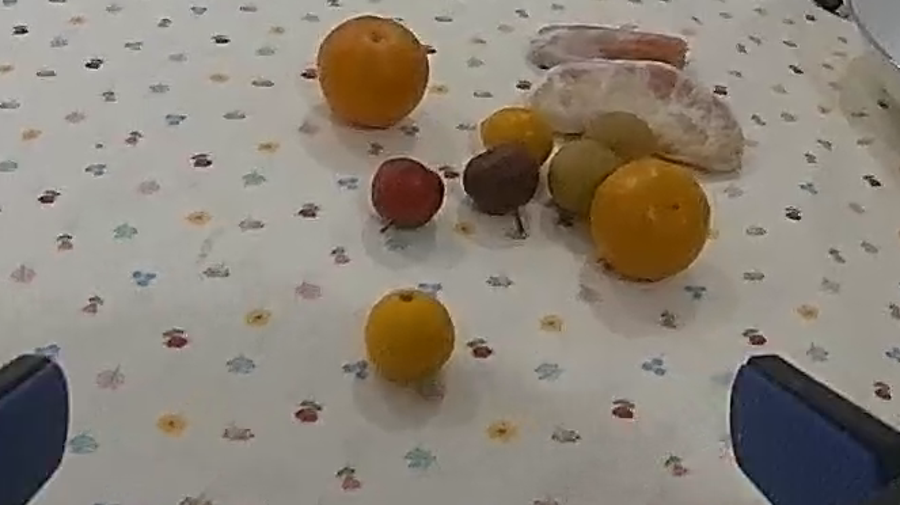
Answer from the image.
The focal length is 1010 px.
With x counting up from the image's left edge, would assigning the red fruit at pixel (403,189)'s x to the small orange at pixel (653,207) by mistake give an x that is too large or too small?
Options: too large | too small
too small
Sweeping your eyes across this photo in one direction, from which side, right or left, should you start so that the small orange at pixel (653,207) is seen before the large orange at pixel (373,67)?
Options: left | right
right
